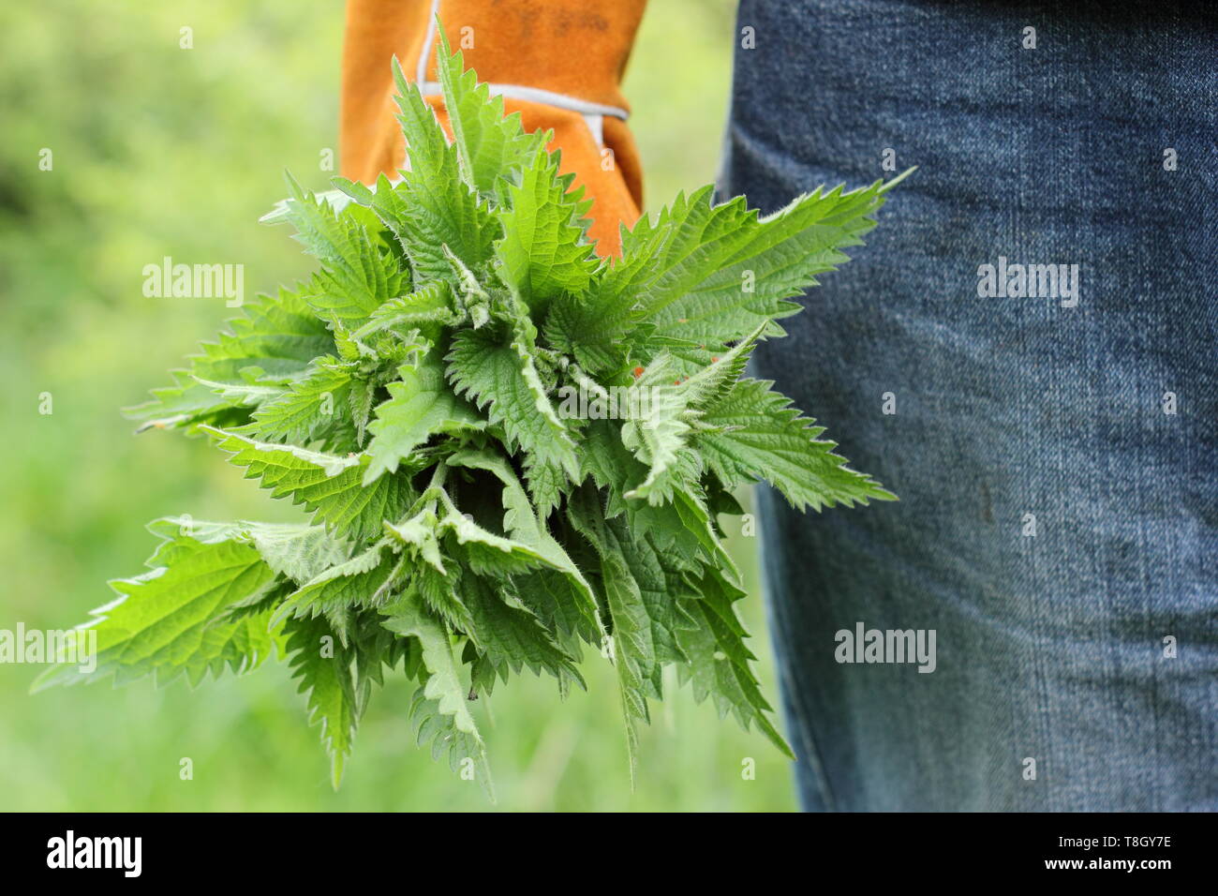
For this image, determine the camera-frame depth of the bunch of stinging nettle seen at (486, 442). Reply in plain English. From where the picture was taken, the bunch of stinging nettle seen at (486, 442) is about 452 millimetres away.
